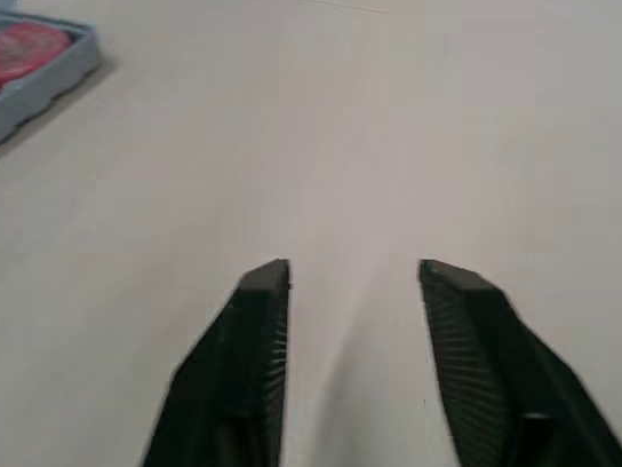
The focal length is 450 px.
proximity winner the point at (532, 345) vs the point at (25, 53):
the point at (532, 345)
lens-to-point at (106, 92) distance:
25.4 cm
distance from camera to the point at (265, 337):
6.8 cm
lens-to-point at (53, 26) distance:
27.0 cm
